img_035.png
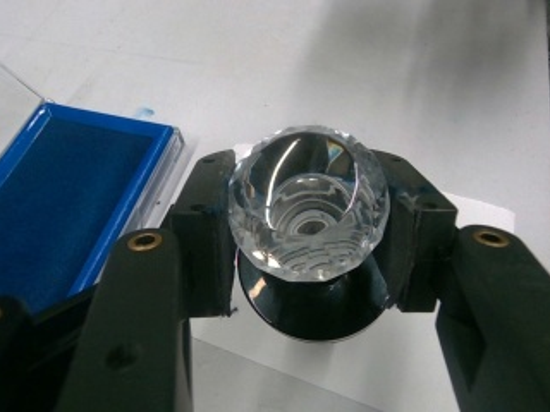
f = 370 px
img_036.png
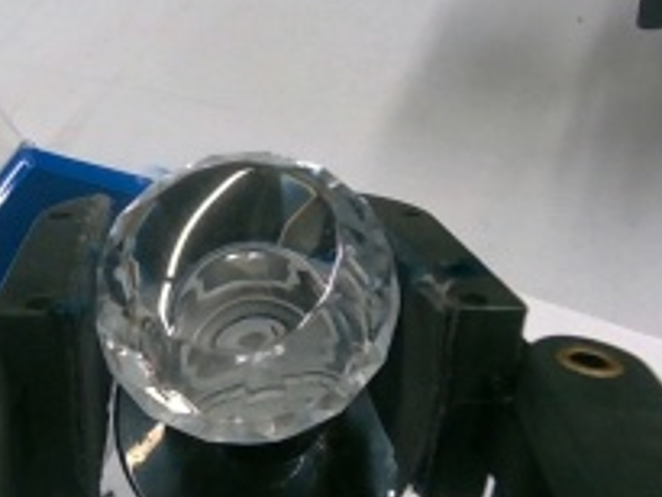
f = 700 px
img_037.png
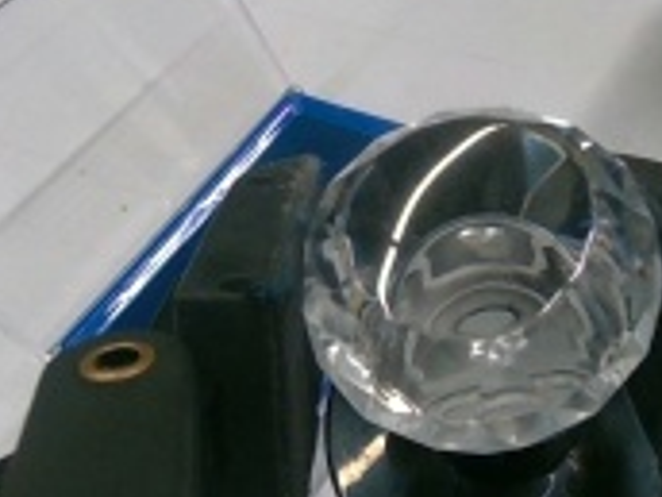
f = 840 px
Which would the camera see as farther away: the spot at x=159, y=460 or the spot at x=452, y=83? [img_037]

the spot at x=452, y=83

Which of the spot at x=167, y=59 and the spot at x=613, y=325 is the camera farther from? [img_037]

the spot at x=167, y=59

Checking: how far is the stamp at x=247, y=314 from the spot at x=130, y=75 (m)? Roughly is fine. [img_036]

0.26 meters

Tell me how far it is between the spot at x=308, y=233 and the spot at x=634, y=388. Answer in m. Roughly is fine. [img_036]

0.04 meters

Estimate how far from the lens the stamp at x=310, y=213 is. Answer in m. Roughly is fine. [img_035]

0.09 meters

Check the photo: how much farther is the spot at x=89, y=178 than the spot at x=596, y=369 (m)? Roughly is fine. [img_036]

0.18 meters

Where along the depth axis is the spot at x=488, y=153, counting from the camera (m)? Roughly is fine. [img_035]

0.19 meters

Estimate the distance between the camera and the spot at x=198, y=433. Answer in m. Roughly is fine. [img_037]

0.07 meters

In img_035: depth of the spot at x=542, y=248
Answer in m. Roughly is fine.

0.17 meters

